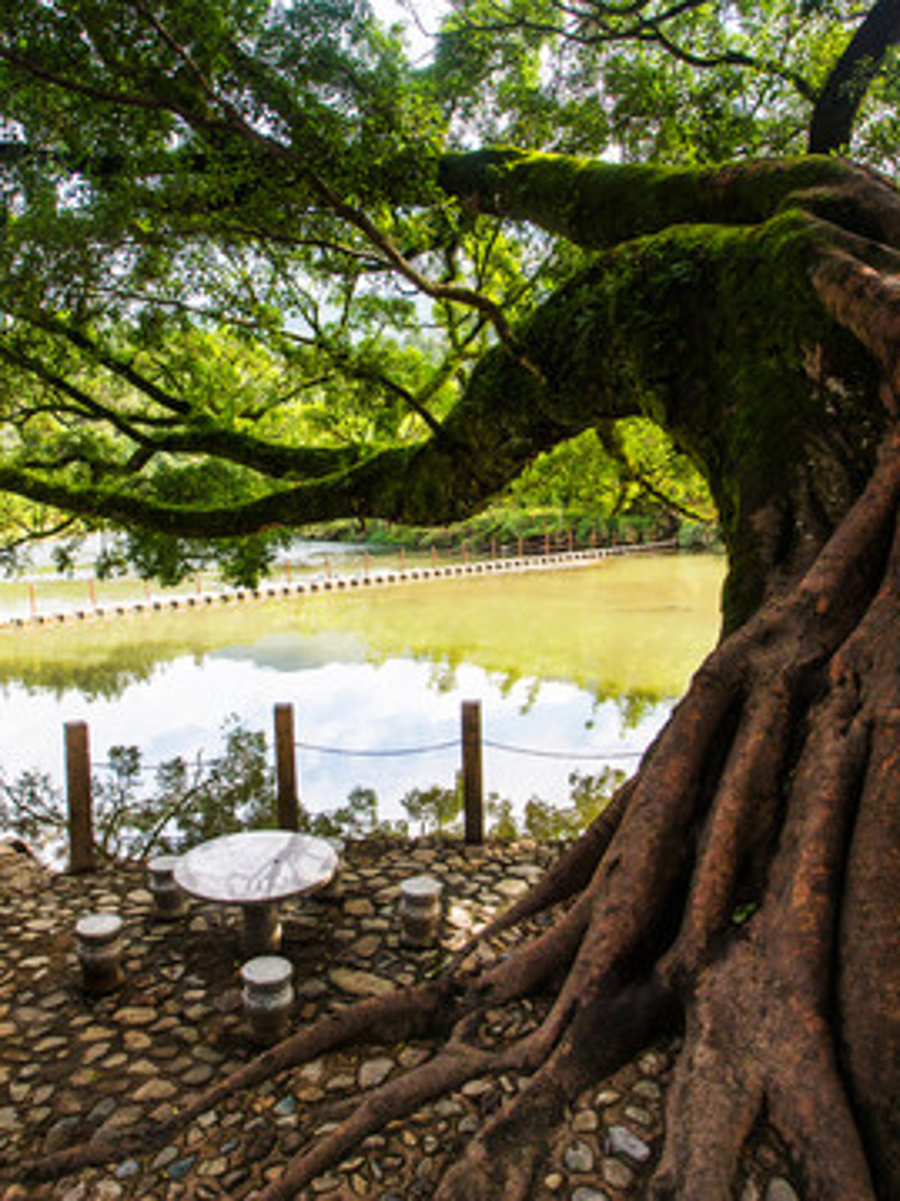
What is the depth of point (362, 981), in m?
3.783
